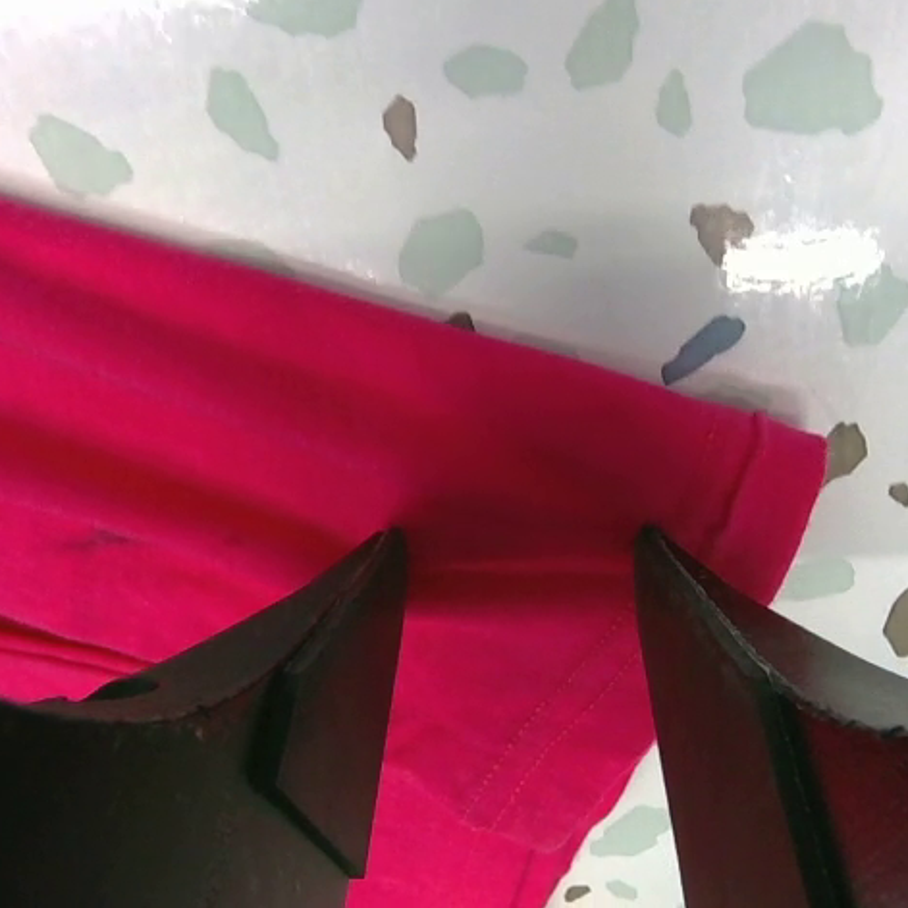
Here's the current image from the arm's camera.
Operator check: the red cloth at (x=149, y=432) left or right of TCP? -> left
